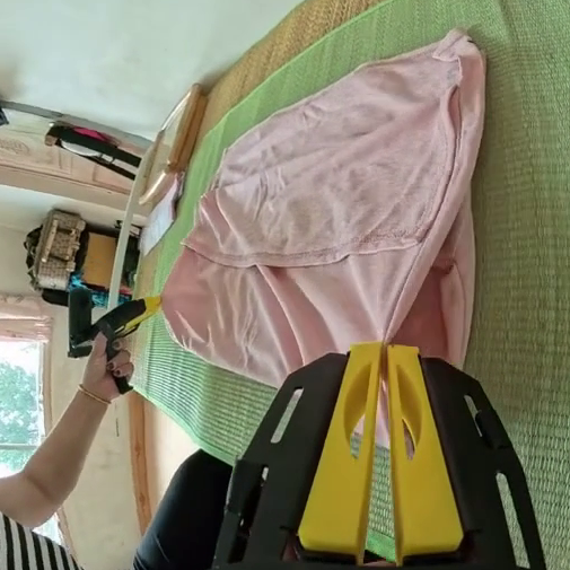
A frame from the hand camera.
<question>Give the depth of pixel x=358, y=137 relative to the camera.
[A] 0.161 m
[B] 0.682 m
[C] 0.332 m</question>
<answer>[C]</answer>
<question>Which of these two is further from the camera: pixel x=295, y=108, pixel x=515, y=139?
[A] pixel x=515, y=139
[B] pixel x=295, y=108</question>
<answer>[B]</answer>
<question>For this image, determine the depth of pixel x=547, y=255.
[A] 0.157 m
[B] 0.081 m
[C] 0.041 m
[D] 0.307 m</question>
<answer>[A]</answer>
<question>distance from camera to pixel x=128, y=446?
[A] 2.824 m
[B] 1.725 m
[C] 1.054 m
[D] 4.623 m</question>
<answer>[A]</answer>
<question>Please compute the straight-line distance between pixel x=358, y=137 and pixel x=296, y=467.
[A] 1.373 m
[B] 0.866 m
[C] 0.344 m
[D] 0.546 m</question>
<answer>[C]</answer>
